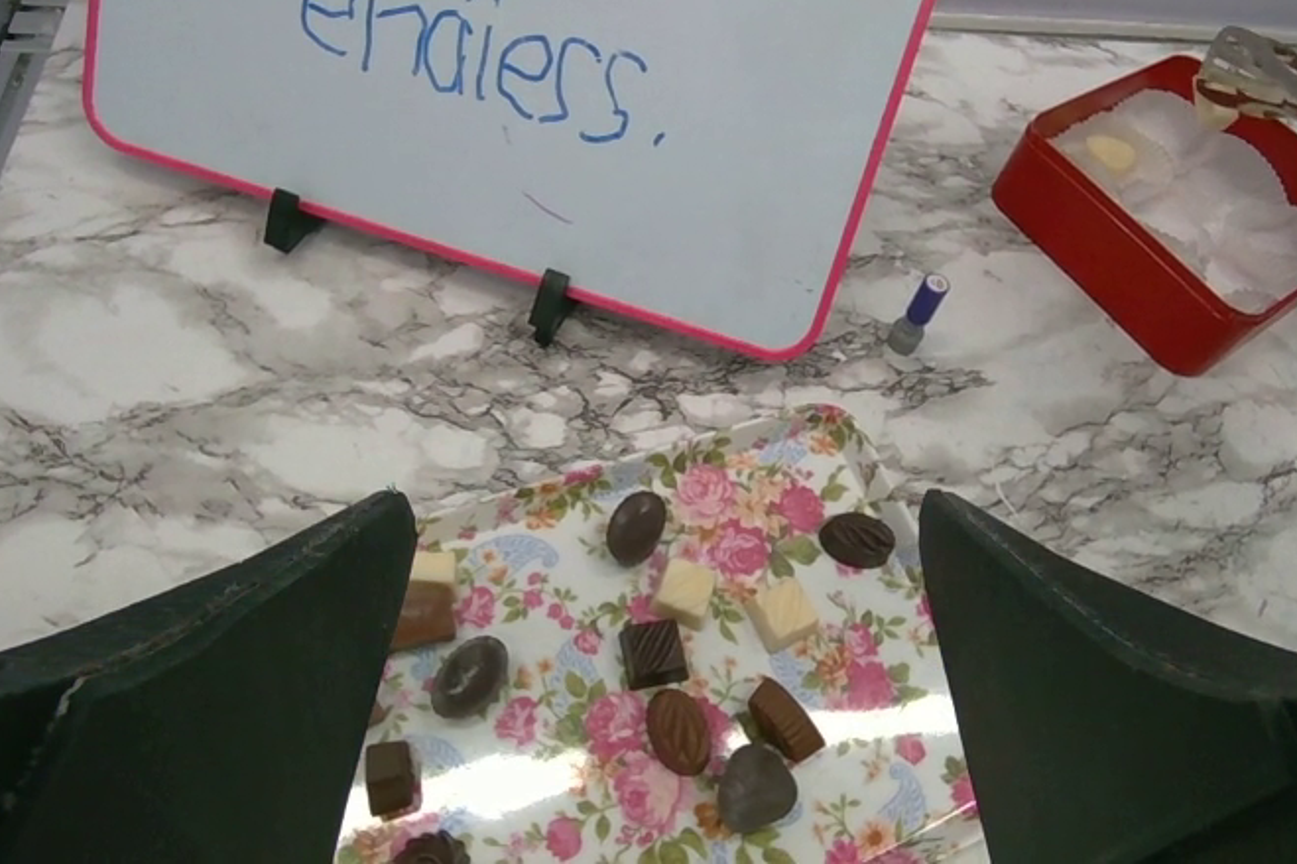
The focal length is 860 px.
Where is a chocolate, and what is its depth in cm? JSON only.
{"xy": [473, 668], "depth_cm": 35.0}
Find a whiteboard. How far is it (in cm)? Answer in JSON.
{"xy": [583, 97], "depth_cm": 42.3}
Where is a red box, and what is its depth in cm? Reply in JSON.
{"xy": [1168, 311], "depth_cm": 49.9}
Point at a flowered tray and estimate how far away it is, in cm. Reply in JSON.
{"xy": [548, 786], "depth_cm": 34.7}
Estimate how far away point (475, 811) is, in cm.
33.8
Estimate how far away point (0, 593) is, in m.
0.358
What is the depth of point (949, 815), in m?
0.364
